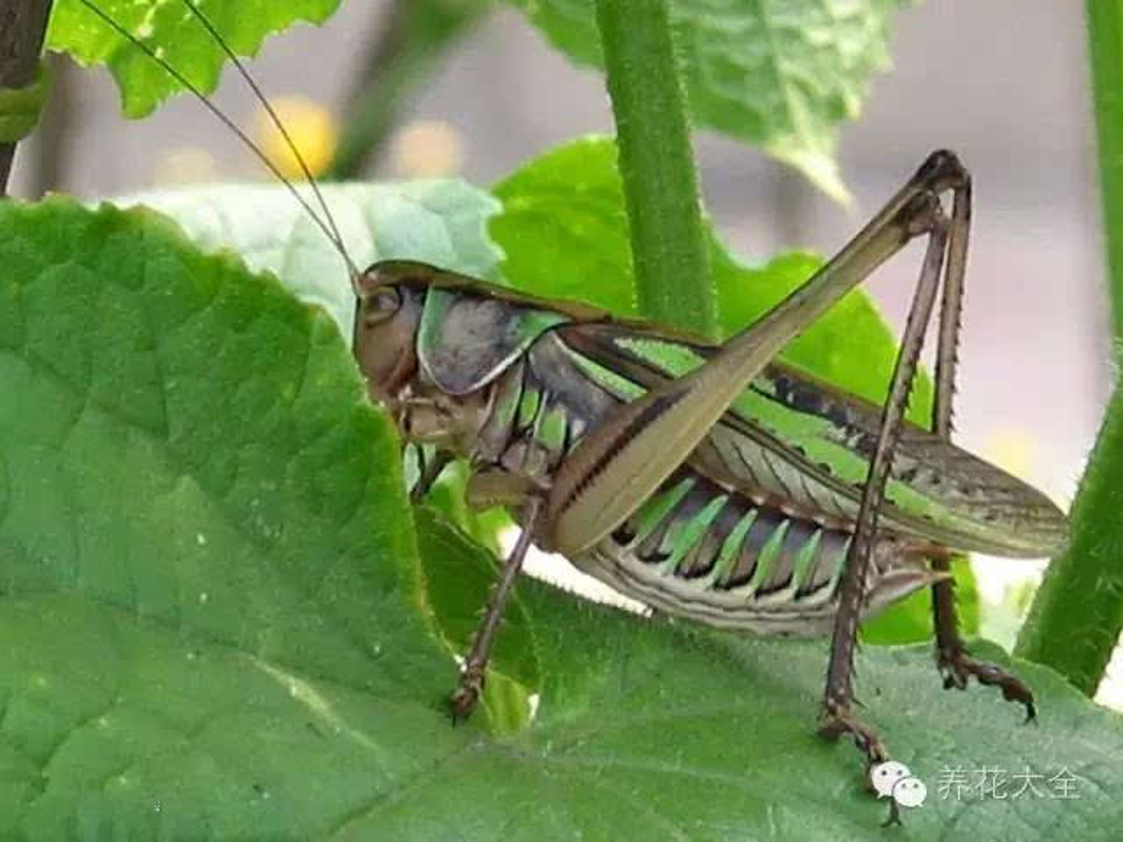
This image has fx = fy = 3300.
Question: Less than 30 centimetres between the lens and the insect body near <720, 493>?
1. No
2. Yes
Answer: 2

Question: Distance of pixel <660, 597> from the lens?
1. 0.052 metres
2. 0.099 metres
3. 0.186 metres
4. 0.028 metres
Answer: 3

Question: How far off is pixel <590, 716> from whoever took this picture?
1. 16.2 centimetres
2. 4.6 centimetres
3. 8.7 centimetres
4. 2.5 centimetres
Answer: 1

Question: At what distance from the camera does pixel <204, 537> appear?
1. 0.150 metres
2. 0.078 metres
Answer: 1

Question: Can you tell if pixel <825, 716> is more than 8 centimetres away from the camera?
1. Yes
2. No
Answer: 1

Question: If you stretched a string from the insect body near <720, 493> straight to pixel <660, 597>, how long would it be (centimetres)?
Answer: 0.8 centimetres

